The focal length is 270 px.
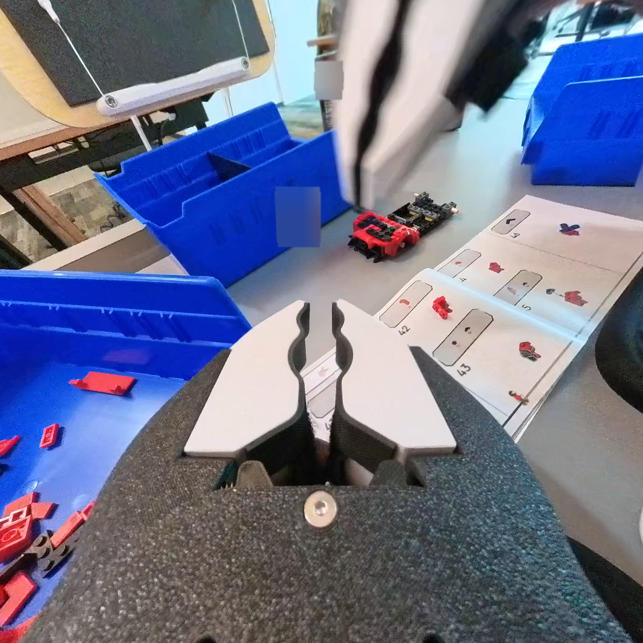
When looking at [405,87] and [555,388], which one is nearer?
[405,87]

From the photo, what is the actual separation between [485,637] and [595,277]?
0.965 ft

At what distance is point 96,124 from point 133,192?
0.083 meters

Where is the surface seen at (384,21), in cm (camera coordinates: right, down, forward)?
(2.7, -13.1, 11.8)

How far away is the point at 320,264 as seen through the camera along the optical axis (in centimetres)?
30.8

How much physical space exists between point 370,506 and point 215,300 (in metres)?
0.133

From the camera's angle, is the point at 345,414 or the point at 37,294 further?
the point at 37,294

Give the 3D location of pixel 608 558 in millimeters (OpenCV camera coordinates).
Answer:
(130, 108, 123)

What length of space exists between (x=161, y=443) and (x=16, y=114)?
552.2cm

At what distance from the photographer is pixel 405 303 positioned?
238 mm

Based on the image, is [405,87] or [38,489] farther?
[38,489]

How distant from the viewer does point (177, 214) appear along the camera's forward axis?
40.1 cm

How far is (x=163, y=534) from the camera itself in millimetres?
47

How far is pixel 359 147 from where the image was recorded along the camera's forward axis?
14.2 cm

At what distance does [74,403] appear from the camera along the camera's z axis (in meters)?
0.224

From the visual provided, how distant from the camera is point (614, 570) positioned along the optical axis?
11.3 cm

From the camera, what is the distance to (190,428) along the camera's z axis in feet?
0.225
